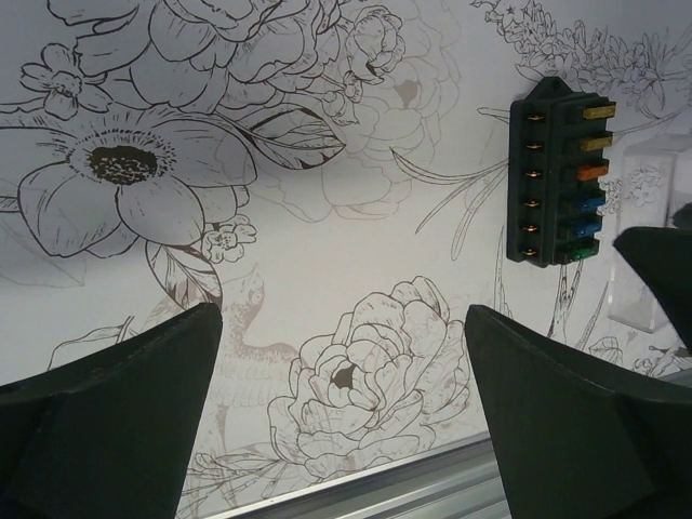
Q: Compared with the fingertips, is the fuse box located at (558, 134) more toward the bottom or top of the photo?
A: top
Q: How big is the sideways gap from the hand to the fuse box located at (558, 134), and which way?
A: 4.6 inches right
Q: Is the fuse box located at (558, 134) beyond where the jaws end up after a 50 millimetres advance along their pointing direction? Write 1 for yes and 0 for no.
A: 1
